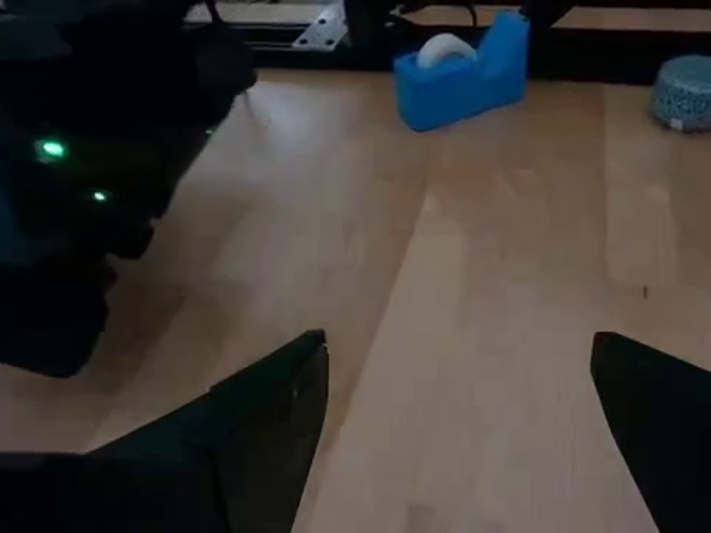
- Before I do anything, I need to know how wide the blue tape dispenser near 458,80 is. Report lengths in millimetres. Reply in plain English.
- The real-world width of the blue tape dispenser near 458,80 is close to 68 mm.
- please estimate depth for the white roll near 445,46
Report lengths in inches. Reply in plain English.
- From where the picture was taken, the white roll near 445,46 is about 15.8 in away.
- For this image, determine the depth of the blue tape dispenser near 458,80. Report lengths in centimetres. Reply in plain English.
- In camera coordinates, the blue tape dispenser near 458,80 has a depth of 40.6 cm.
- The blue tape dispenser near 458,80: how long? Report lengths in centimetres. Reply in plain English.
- The longest side of the blue tape dispenser near 458,80 is approximately 11.7 cm.
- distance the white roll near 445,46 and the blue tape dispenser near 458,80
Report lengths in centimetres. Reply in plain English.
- As the crow flies, the white roll near 445,46 to the blue tape dispenser near 458,80 is 3.0 cm.
